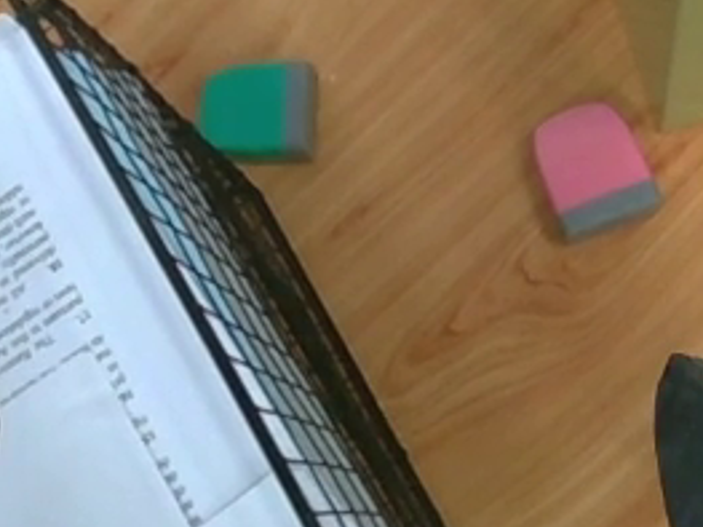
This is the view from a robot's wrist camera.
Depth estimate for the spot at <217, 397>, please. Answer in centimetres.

30.3 centimetres

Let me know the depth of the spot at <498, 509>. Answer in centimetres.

48.8 centimetres

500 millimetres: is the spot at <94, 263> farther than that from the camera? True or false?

False

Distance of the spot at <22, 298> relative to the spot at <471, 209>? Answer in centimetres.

24.5 centimetres

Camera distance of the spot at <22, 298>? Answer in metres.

0.321 metres

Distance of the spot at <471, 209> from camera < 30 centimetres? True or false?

False

